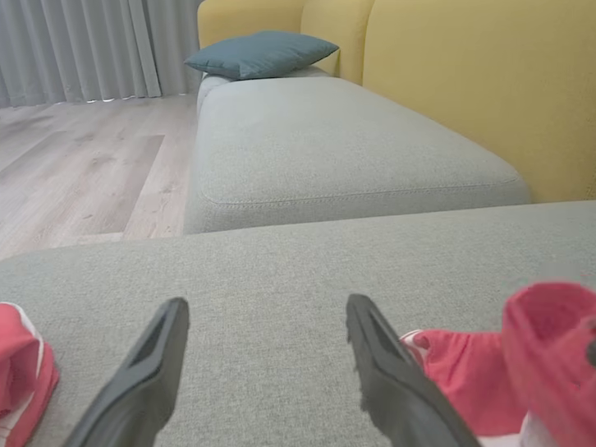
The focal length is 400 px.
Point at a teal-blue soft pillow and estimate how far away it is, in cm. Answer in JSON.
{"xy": [267, 53], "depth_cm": 153.3}
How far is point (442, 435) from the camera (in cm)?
6.6
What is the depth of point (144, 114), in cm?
282.0
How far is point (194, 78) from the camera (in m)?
3.40
